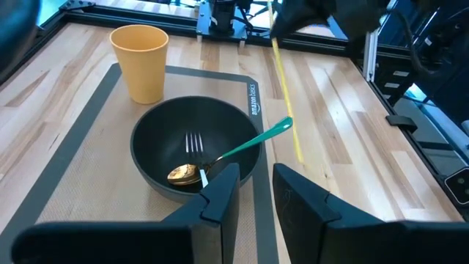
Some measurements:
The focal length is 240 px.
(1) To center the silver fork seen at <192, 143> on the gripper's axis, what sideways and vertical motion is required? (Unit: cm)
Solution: You'd move 7.4 cm left and 7.4 cm down.
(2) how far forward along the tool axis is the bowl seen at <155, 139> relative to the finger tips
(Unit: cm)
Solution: I'd say 19.5 cm.
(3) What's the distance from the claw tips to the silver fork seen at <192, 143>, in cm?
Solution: The gap is 24.4 cm.
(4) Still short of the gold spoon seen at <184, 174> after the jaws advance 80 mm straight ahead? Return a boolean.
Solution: true
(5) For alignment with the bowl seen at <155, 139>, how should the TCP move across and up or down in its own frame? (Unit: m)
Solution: Move the gripper 0.117 m left and 0.058 m down.
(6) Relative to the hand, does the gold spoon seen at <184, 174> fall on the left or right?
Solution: Left.
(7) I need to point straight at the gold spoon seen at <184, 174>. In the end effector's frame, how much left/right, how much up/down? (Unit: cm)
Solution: Go 7.7 cm left and 9.6 cm down.
